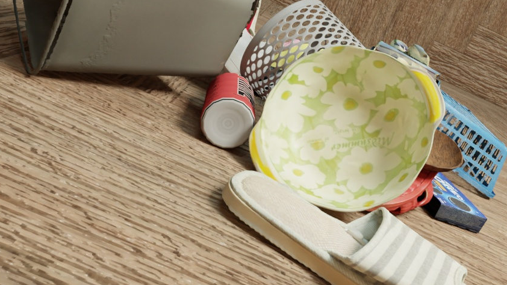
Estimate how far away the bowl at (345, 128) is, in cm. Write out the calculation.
Edge pixels: (268, 94), (426, 162)
Real size ≈ 19.5 cm
Size in pixels = √((426 - 268)² + (162 - 94)²) = 172 px
Focal length ≈ 550 px
Depth = focal length · real size / size in pixels = 550 · 19.5 / 172 = 62.4 cm
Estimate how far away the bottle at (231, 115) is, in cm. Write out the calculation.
Edge pixels: (227, 72), (227, 148)
Real size ≈ 9.7 cm
Size in pixels = 148 - 72 = 76 px
Depth = focal length · real size / size in pixels = 550 · 9.7 / 76 = 70.2 cm
